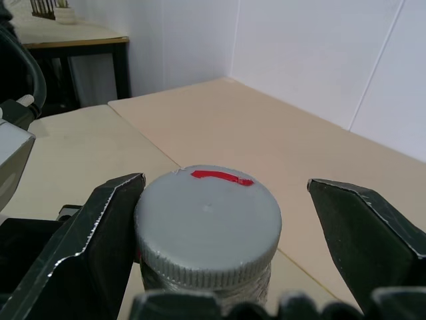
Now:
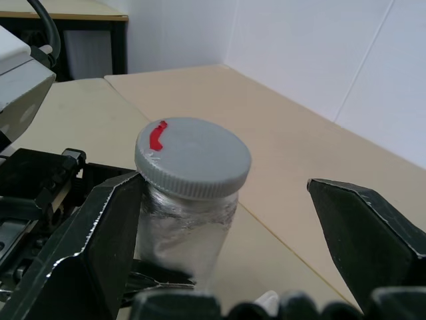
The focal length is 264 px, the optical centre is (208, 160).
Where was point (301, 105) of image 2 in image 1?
[312, 113]
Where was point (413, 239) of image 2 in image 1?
on the gripper
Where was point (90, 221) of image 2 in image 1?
on the gripper
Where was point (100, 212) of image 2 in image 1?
on the gripper
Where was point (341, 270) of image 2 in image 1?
on the gripper
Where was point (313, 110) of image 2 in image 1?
[325, 118]
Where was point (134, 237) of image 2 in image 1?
on the gripper
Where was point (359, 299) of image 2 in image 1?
on the gripper
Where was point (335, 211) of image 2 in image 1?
on the gripper
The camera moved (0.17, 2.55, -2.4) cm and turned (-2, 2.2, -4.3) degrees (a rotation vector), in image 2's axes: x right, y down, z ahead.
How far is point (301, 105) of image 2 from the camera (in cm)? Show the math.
Match in image 1: (312, 113)
Lens distortion: small
Without the rotation = (312, 113) rotated by (2, -2.2, 4.3) degrees = (305, 112)
Parallax in y = 112 - 105 = 7 px, too small to triangulate
Depth: about 70.9 cm
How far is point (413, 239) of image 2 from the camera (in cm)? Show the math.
Match in image 1: it moves with the camera, so can't triangulate
Depth: about 5.9 cm
